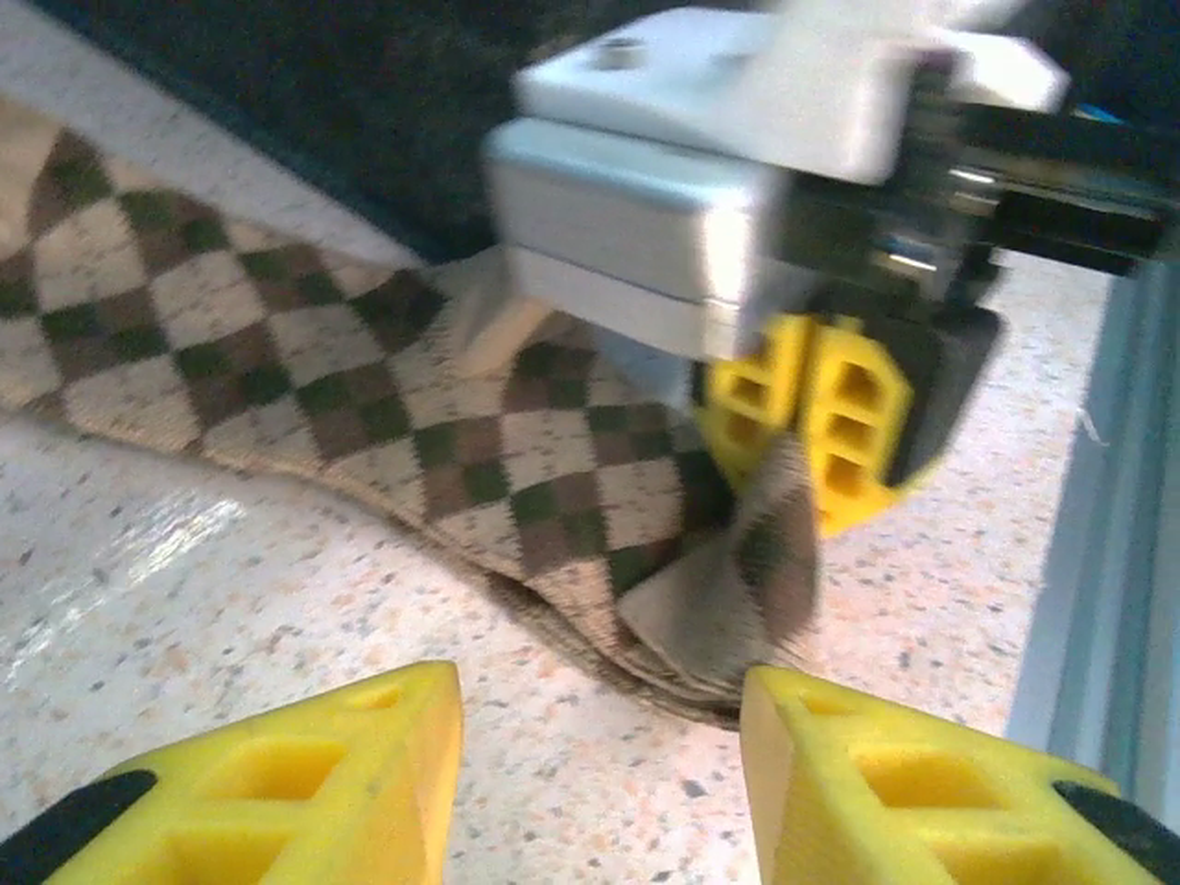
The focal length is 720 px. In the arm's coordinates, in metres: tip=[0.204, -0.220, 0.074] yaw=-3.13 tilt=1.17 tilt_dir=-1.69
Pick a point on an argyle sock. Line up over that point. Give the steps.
Argyle sock: at (369, 406)
Where the gripper would land: (501, 811)
Gap right in the picture ≈ -0.043 m
Gap up in the picture ≈ 0.087 m
Picture right, in the arm's axes = (cos(yaw), sin(yaw)) = (cos(-3.13), sin(-3.13)) = (-1.000, -0.012)
Picture up, in the arm's axes = (-sin(yaw), cos(yaw)) = (0.012, -1.000)
Move = gap right × picture right + gap up × picture up = -0.043 × (-1.000, -0.012) + 0.087 × (0.012, -1.000) = (0.044, -0.086) m
Target = tip + move = (0.204, -0.220) + (0.044, -0.086) = (0.248, -0.306) m
Distance to move = √(0.044² + (-0.086)²) = 0.097 m
Lined up before the move (within 0.02 m)? 0.097 ≥ 0.02, so no
